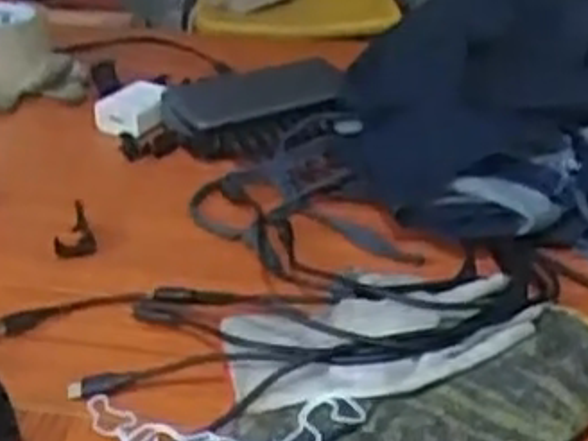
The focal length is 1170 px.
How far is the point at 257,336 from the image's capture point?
22.76 inches

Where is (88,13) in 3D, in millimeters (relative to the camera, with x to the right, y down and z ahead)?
(-316, -319, 1791)

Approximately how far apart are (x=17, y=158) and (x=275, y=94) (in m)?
0.185

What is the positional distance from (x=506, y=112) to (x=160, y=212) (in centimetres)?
22.4

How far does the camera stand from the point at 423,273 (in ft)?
2.194

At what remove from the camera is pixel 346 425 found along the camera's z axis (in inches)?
20.65

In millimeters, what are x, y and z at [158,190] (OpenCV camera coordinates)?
(-87, -19, 747)

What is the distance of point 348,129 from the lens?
0.766 metres

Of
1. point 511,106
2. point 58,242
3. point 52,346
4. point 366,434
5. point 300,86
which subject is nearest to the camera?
point 366,434

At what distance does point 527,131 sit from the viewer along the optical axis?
2.367ft

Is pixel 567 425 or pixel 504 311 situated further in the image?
pixel 504 311

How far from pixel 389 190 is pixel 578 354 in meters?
0.185

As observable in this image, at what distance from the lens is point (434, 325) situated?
57.3 centimetres

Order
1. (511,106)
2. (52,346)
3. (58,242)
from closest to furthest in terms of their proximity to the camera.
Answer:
(52,346), (58,242), (511,106)

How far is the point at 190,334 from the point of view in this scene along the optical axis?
1.966 feet

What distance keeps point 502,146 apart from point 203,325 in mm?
224

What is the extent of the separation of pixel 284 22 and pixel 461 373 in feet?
5.066

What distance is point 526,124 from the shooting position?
0.727m

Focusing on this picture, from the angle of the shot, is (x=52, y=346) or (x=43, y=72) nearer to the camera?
(x=52, y=346)

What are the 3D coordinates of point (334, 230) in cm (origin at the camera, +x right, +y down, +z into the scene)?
(2.4, 0.6, 70.4)

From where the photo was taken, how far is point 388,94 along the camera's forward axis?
774mm

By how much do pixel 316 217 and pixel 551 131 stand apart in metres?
0.155
